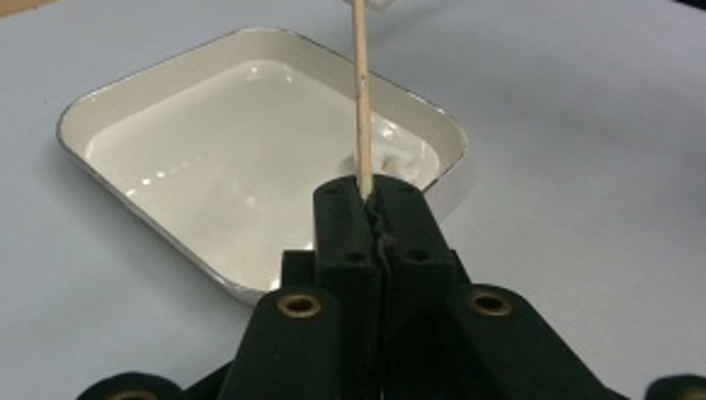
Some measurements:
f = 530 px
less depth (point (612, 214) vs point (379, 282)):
point (379, 282)
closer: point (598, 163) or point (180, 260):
point (180, 260)
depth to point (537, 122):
31.3 cm
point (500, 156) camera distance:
28.6 cm
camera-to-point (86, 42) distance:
30.5 cm
